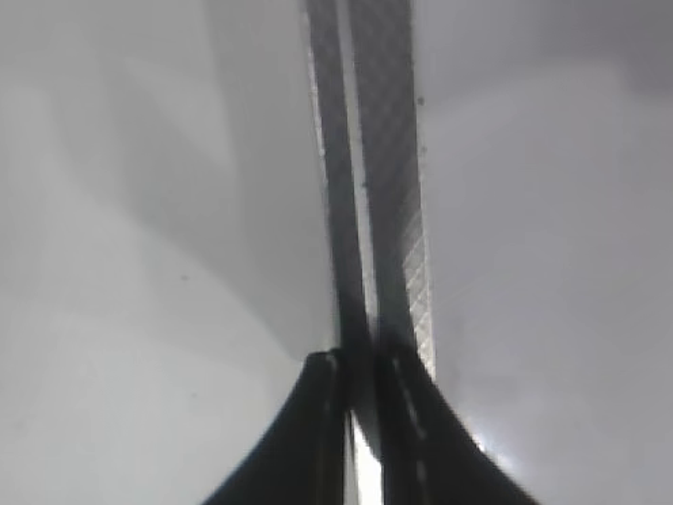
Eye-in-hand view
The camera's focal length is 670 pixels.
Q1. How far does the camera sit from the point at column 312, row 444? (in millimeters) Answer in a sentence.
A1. The estimated depth of the point at column 312, row 444 from the camera is 87 mm.

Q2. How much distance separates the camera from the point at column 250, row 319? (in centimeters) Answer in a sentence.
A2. In camera coordinates, the point at column 250, row 319 has a depth of 12.4 cm.

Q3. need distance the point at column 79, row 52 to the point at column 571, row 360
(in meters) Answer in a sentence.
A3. A string stretched from the point at column 79, row 52 to the point at column 571, row 360 would measure 0.101 m.

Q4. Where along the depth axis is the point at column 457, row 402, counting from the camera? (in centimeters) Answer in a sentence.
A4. In camera coordinates, the point at column 457, row 402 has a depth of 12.9 cm.

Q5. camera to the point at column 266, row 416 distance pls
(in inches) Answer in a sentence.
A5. From the lens, the point at column 266, row 416 is about 5.2 in away.

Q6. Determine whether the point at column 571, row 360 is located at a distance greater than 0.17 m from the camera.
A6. no

